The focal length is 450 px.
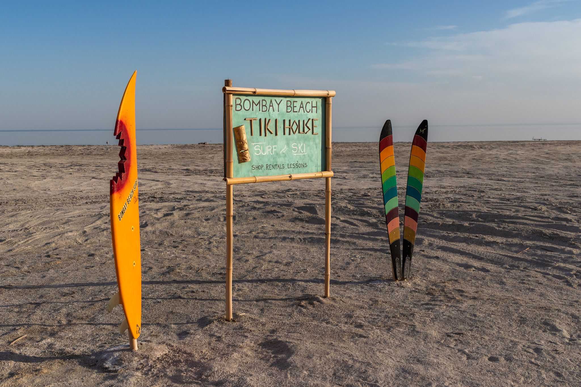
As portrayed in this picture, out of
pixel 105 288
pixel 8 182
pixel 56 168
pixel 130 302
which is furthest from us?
pixel 56 168

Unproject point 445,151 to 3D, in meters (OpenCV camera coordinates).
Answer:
(7.14, -1.92, 20.64)

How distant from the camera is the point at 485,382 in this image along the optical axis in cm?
280

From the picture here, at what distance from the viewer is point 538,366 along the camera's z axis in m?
3.01

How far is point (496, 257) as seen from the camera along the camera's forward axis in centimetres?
580

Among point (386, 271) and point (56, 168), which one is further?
point (56, 168)

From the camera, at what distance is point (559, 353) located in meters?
3.19

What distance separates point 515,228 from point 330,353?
194 inches

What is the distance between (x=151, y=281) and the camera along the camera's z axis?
4977 mm

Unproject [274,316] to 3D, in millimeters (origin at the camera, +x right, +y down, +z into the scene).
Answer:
(-143, 1099, 4000)

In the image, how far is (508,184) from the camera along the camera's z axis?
449 inches

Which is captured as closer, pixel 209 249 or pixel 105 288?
pixel 105 288

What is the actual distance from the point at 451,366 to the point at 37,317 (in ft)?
11.3

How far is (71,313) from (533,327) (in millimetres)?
3981

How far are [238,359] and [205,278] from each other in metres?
2.09

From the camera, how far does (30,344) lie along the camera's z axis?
11.2 feet

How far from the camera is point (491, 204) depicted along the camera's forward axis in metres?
8.34

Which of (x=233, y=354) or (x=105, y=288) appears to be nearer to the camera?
(x=233, y=354)

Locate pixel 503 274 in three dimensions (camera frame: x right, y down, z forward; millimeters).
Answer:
(2461, 930, 5172)

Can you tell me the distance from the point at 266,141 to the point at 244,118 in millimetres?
295

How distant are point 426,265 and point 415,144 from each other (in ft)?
5.19

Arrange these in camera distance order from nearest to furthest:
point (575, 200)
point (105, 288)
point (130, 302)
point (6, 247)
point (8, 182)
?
point (130, 302) < point (105, 288) < point (6, 247) < point (575, 200) < point (8, 182)

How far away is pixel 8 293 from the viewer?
4.56 metres
